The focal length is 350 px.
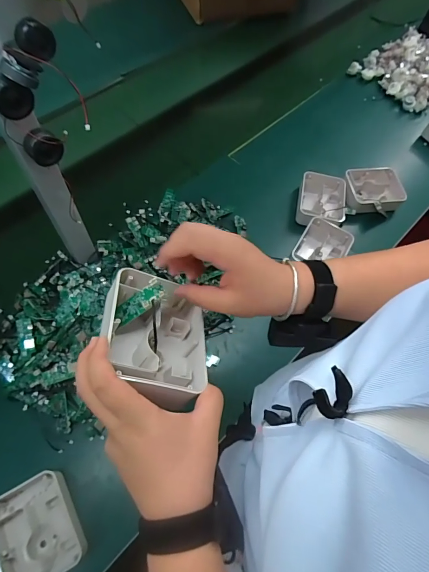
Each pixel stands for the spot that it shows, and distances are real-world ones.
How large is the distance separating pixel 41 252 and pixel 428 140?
0.982 metres

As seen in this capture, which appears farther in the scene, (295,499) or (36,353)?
(36,353)

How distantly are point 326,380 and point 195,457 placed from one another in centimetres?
12.0

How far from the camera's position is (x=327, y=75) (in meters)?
1.202

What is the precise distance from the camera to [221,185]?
86.3 centimetres

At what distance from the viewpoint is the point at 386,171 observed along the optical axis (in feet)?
2.694

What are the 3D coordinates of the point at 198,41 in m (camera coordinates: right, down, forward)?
(-0.051, -0.773, 1.101)

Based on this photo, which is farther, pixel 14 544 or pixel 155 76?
pixel 155 76

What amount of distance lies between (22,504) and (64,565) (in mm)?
108

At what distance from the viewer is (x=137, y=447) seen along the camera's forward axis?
0.871 feet

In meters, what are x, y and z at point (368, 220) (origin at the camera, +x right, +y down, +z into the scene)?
(0.350, -0.149, 0.790)

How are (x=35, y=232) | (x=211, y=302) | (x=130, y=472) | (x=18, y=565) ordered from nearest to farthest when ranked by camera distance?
1. (x=130, y=472)
2. (x=211, y=302)
3. (x=18, y=565)
4. (x=35, y=232)

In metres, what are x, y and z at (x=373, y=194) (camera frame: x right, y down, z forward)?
(0.368, -0.210, 0.804)

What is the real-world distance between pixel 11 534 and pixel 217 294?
0.474m

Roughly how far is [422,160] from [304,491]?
0.970 meters

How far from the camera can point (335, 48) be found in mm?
1181

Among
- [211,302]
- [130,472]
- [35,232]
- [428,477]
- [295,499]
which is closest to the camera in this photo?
[428,477]

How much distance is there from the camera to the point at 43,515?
50.2cm

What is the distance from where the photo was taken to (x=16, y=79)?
34.1 cm

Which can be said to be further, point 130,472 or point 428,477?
point 130,472

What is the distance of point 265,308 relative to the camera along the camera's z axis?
13.42 inches

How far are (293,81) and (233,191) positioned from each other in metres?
0.560

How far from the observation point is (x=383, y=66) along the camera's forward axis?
0.978 m
